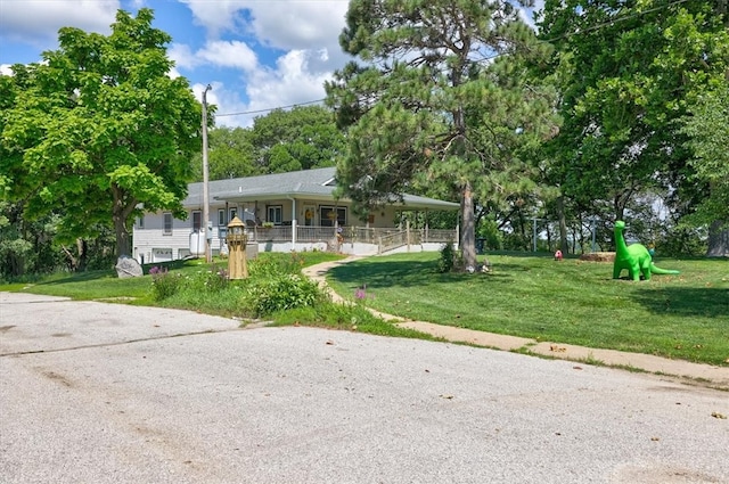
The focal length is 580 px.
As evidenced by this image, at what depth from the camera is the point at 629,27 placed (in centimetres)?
2266

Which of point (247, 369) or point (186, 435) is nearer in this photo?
point (186, 435)

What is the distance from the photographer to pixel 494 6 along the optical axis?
1653cm

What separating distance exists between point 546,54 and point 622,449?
14496mm

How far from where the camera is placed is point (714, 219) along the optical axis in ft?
33.9

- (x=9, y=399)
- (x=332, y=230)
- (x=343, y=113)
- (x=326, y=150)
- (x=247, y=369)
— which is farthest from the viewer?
(x=326, y=150)

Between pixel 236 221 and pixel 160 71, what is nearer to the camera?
pixel 236 221

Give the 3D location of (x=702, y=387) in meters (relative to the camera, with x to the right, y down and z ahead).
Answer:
(3.67, 1.58, 6.31)

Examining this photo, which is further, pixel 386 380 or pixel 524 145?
pixel 524 145

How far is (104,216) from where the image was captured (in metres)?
25.2

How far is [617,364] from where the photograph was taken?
732cm

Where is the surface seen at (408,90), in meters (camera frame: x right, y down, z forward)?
(1.16, -4.01, 15.40)

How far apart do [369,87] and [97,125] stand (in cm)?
1096

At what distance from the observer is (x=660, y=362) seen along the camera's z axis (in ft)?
24.4

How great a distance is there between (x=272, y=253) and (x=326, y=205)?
219 inches

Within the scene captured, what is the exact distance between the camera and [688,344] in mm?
8281

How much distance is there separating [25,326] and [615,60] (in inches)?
834

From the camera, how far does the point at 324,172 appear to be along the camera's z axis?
1364 inches

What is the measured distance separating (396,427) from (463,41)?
1450 cm

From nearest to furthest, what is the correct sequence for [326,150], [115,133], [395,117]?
[395,117] < [115,133] < [326,150]

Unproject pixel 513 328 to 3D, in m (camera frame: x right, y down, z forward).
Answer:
(2.55, 1.48, 9.96)

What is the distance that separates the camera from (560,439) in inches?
175

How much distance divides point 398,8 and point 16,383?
13.6 metres
